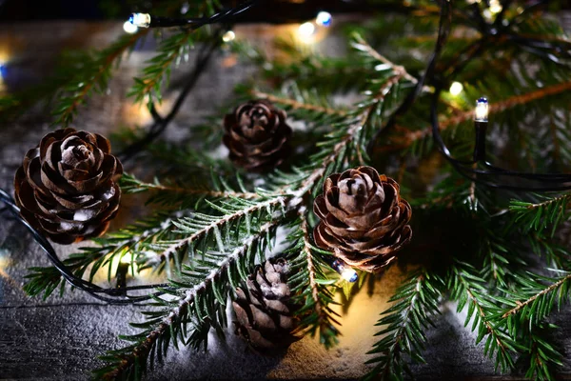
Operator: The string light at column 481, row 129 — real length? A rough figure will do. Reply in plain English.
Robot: Approximately 19 millimeters.
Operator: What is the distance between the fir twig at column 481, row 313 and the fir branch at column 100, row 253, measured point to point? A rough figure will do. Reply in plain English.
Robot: Estimated: 117 millimeters.
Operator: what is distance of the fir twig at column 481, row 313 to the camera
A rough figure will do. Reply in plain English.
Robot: Somewhere near 229 millimeters.
